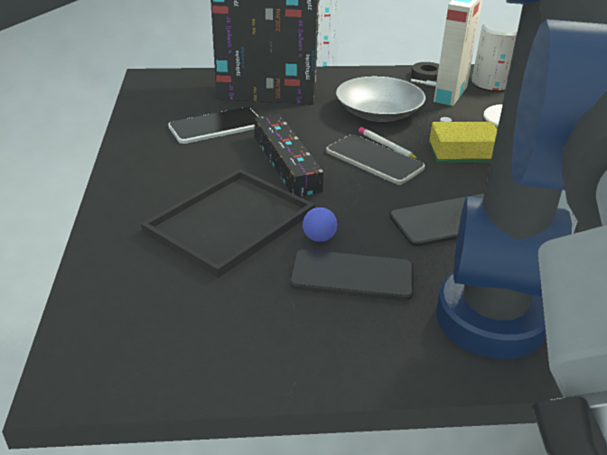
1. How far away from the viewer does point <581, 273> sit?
24.1 cm
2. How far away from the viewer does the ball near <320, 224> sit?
80.2 cm
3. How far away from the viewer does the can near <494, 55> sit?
117.2 cm
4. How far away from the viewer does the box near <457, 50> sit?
110.3 cm
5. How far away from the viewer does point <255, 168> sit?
97.2 cm
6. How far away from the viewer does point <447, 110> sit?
114.5 cm
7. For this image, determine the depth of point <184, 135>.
103.2 cm
